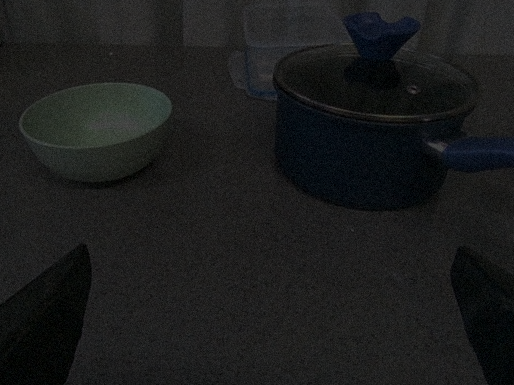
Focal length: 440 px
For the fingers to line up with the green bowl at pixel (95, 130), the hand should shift 0.143m to the left.
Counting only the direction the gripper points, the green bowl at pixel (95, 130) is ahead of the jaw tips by 0.324m.
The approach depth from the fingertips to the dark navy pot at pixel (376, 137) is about 0.205m.
